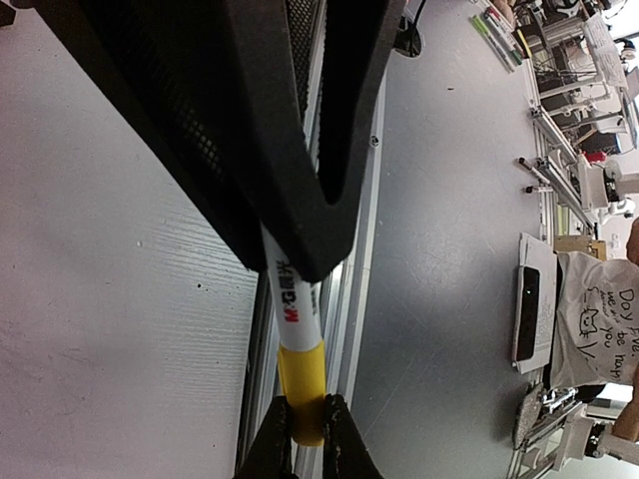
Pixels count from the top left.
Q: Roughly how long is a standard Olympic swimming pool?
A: An Olympic swimming pool is 50 metres long.
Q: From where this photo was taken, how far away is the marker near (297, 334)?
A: 74 millimeters
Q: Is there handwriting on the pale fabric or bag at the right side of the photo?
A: Yes, there is.
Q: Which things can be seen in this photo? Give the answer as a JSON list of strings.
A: ["black gripper fingers", "white and yellow marker", "grey tabletop", "metal rails", "green-capped pens or markers", "pale fabric or bag with writing and a cat drawing", "flat white and black object"]
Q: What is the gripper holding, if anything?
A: It is holding a white and yellow marker between its black fingers.
